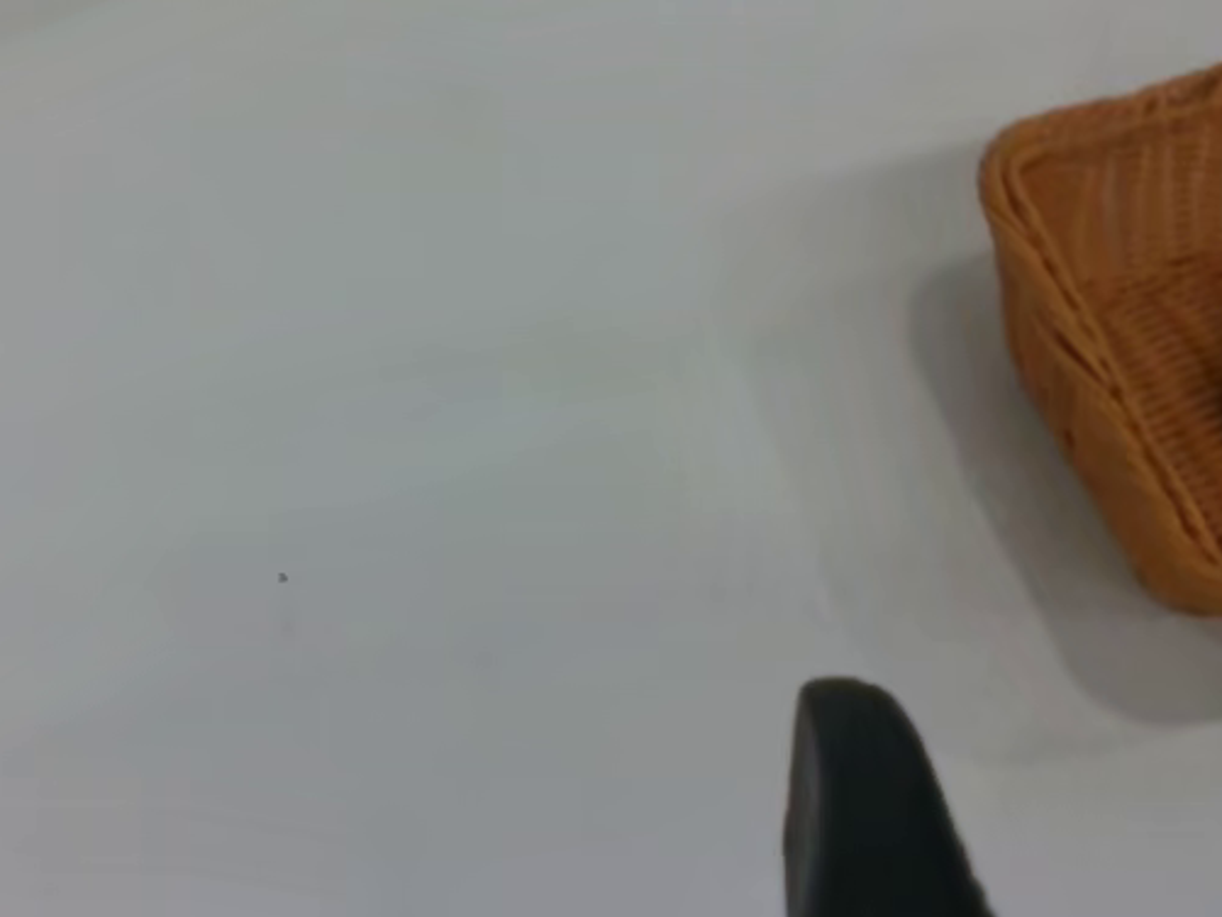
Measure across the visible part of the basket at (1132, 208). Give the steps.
Actual span ~ 16.1 cm
Opposite edges: (1131, 96), (1131, 559)
Span in the image = 559 - 96 = 463 px
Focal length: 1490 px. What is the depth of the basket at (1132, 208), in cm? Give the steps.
Distance = focal length * actual span / span in the image = 1490 * 16.1 / 463 = 51.8 cm
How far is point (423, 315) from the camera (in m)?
0.609
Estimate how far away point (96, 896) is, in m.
0.506
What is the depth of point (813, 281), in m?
0.605
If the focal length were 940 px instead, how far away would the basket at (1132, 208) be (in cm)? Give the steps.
Distance = focal length * actual span / span in the image = 940 * 16.1 / 463 = 32.7 cm
